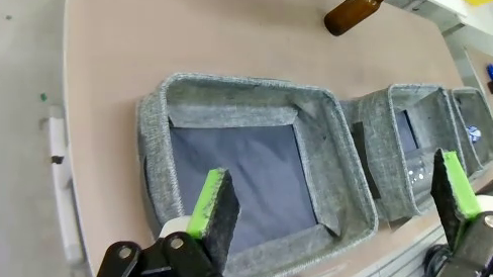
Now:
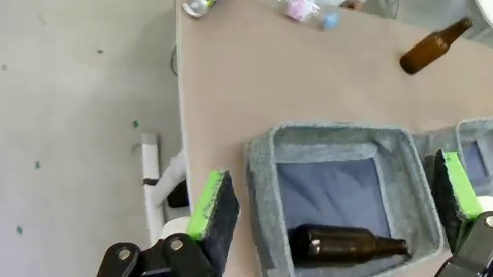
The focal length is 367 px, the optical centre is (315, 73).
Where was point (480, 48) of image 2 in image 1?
[410, 15]
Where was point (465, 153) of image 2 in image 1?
[397, 122]
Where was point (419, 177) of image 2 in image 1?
[347, 146]
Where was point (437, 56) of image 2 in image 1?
[366, 15]
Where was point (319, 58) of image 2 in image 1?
[232, 9]
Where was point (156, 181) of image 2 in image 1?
[62, 158]
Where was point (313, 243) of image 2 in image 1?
hidden
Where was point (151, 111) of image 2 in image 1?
[58, 82]
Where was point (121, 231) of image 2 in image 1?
[30, 215]
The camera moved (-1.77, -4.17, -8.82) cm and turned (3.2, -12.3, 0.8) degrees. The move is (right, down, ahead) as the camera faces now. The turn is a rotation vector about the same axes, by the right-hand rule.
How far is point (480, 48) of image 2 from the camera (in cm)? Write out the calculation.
Same point in image 1: (410, 15)
Lens distortion: too large to triangulate
Depth ≈ 113.8 cm
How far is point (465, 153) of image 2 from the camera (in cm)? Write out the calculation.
Same point in image 1: (397, 122)
Lens distortion: too large to triangulate
Depth ≈ 77.5 cm
